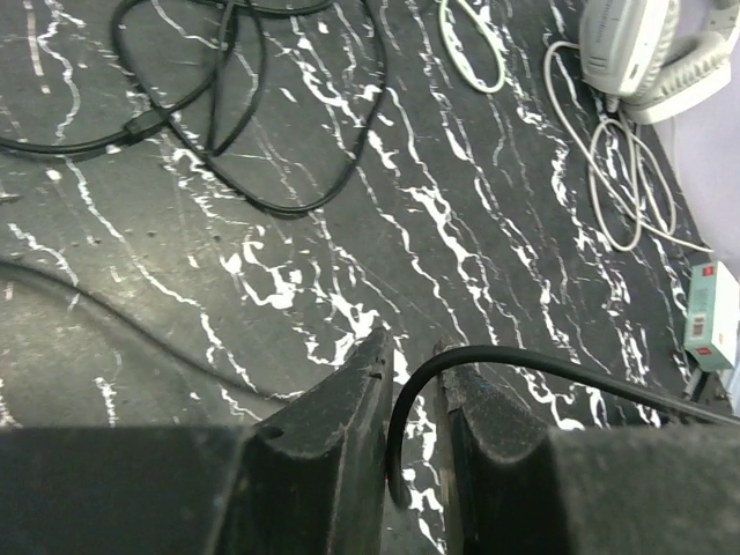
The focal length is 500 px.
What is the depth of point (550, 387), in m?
0.393
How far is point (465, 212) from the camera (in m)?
0.366
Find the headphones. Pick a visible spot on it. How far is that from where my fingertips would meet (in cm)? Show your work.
Where the fingertips would meet: at (410, 342), depth ≈ 14.9 cm
Headphones: at (657, 72), depth ≈ 47.5 cm
Ahead = object depth - fingertip depth = 47.5 - 14.9 = 32.6 cm
Right of the fingertips ≈ 23.1 cm
Down from the fingertips ≈ -21.9 cm
Total distance = √(ahead² + right² + down²) = √(32.6² + 23.1² + (-21.9)²) = 45.6 cm
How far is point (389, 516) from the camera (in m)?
0.282
